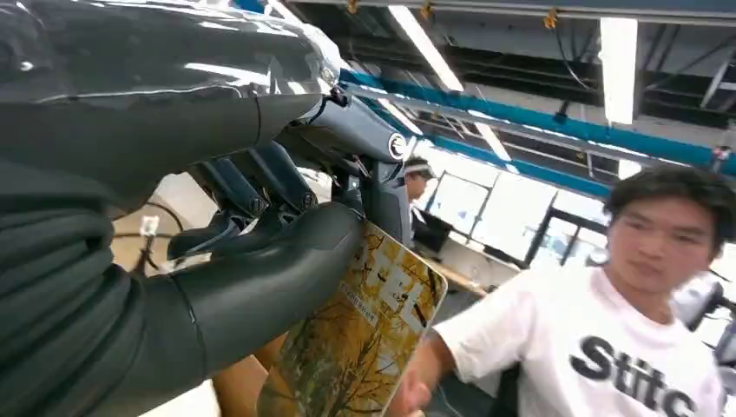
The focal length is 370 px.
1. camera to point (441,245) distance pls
That's 246.9 centimetres.
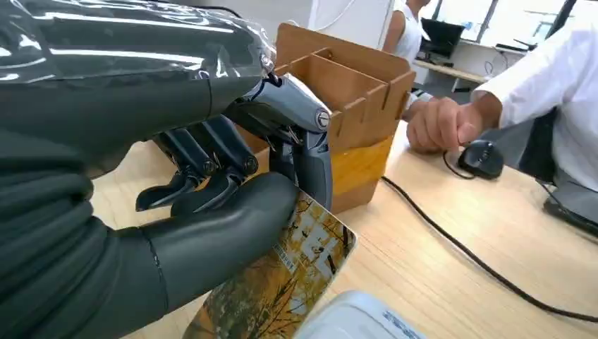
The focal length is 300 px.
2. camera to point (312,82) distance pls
That's 29.8 centimetres.
